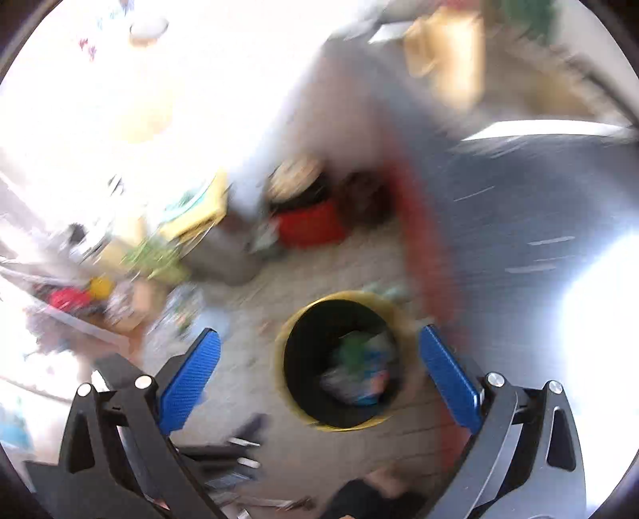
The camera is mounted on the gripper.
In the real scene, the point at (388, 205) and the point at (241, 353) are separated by 0.945 m, point to point.
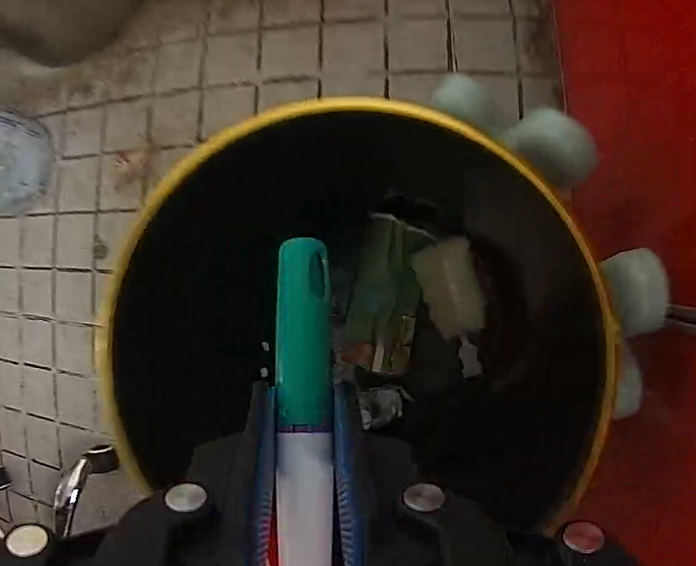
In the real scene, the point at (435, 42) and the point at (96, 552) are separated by 0.776 m, point to point.
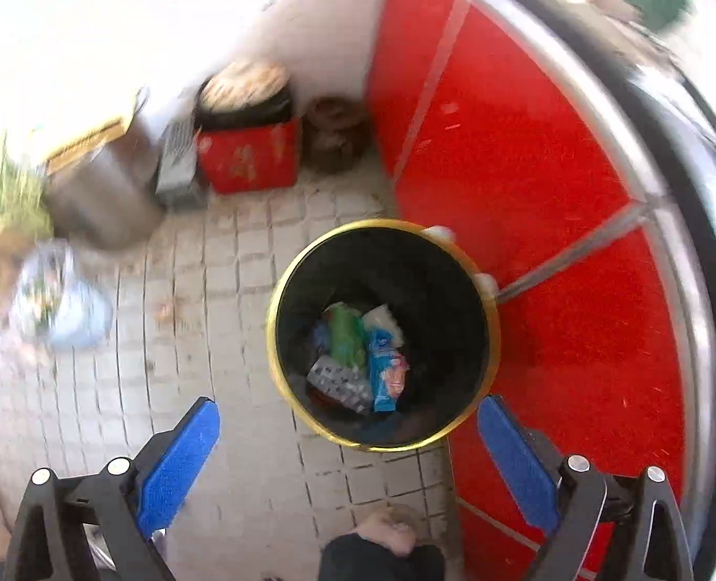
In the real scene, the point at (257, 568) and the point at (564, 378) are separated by 0.884 m, point to point.
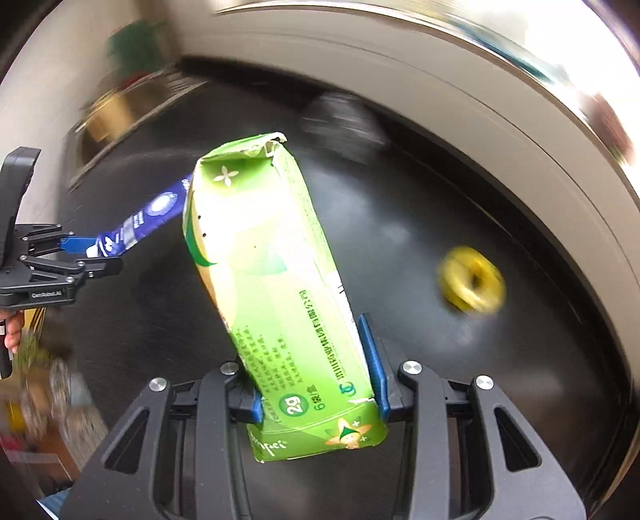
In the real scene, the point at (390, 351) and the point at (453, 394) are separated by 0.030 m, point to point.
